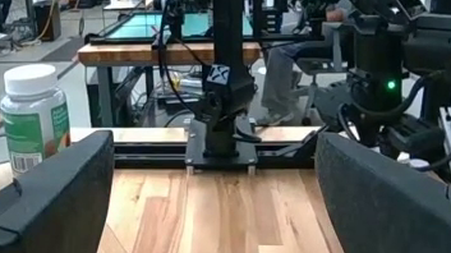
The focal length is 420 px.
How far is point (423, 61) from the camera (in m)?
0.516
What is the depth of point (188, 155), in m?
0.752
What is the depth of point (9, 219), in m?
0.061
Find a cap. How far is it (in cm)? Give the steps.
Location: (22, 83)
Edge pixels: (4, 83), (55, 77)
Apparent size = sqrt((55 - 4)**2 + (83 - 77)**2) = 51 px
Real size ~ 4.9 cm
Depth = focal length * real size / apparent size = 420 * 4.9 / 51 = 40.4 cm
